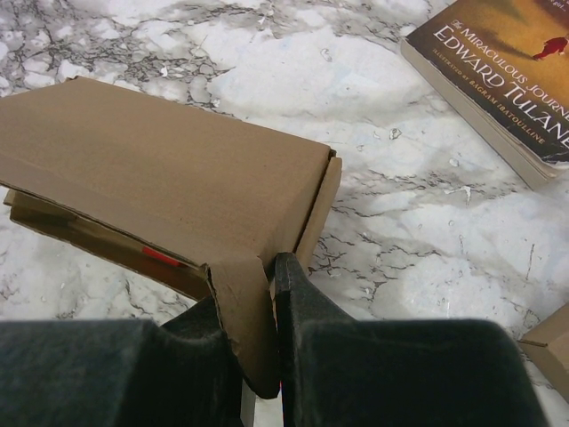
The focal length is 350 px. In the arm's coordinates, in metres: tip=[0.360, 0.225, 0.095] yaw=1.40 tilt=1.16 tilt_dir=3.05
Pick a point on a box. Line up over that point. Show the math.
Box: at (188, 196)
Going straight down, the gripper lands at: (270, 258)
Offset right in the image ≈ -0.026 m
Offset up in the image ≈ 0.021 m
Image right, in the arm's axes = (cos(yaw), sin(yaw)) = (cos(1.40), sin(1.40)) = (0.170, 0.985)
Image up, in the arm's axes = (-sin(yaw), cos(yaw)) = (-0.985, 0.170)
Move = offset right * image right + offset up * image up = -0.026 * (0.170, 0.985) + 0.021 * (-0.985, 0.170) = (-0.025, -0.022) m
Goal = tip + move = (0.360, 0.225) + (-0.025, -0.022) = (0.335, 0.203) m
Length of the move = sqrt((-0.025)^2 + (-0.022)^2) = 0.033 m
Already lined up (within 0.02 m)? 0.033 >= 0.02, so no
